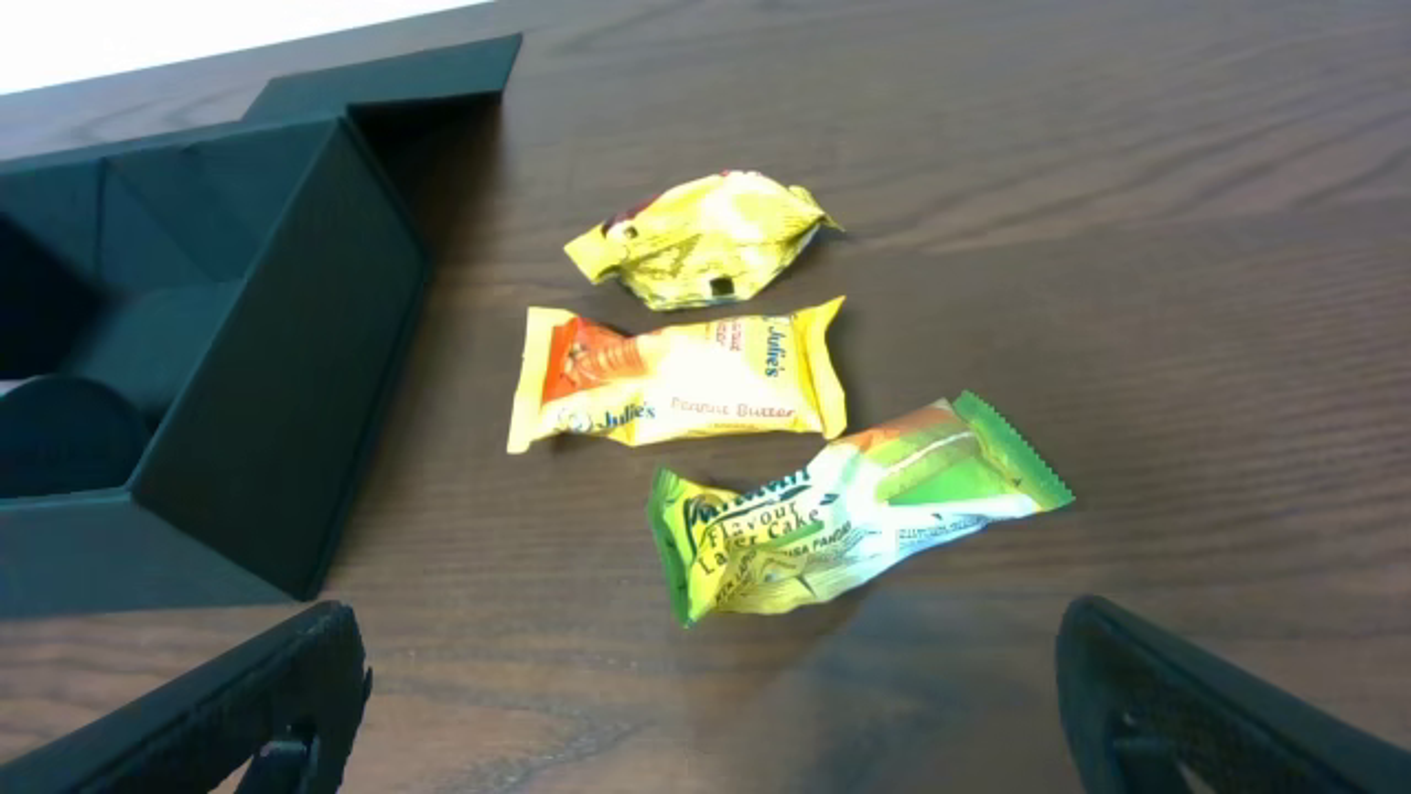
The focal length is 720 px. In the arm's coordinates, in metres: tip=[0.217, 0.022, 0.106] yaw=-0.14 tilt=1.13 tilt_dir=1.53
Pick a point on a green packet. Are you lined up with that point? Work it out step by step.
Green packet: pixel (849, 506)
Going straight down, the gripper lands: below the picture
Offset right in the picture ≈ 0.026 m
Offset up in the picture ≈ 0.073 m
Picture right, in the arm's axes = (cos(yaw), sin(yaw)) = (cos(-0.14), sin(-0.14)) = (0.990, -0.140)
Picture up, in the arm's axes = (-sin(yaw), cos(yaw)) = (0.140, 0.990)
Move = offset right × picture right + offset up × picture up = 0.026 × (0.990, -0.140) + 0.073 × (0.140, 0.990) = (0.036, 0.069) m
Target = tip + move = (0.217, 0.022) + (0.036, 0.069) = (0.253, 0.091) m
Length of the move = √(0.036² + 0.069²) = 0.078 m
Lined up (within 0.02 m)? 0.078 ≥ 0.02, so no
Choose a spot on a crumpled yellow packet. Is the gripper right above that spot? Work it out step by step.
Crumpled yellow packet: pixel (702, 237)
Going straight down, the gripper lands: below the picture
Offset right in the picture ≈ -0.018 m
Offset up in the picture ≈ 0.204 m
Picture right, in the arm's axes = (cos(yaw), sin(yaw)) = (cos(-0.14), sin(-0.14)) = (0.990, -0.140)
Picture up, in the arm's axes = (-sin(yaw), cos(yaw)) = (0.140, 0.990)
Move = offset right × picture right + offset up × picture up = -0.018 × (0.990, -0.140) + 0.204 × (0.140, 0.990) = (0.011, 0.204) m
Target = tip + move = (0.217, 0.022) + (0.011, 0.204) = (0.228, 0.226) m
Length of the move = √(0.011² + 0.204²) = 0.204 m
Lined up (within 0.02 m)? 0.204 ≥ 0.02, so no
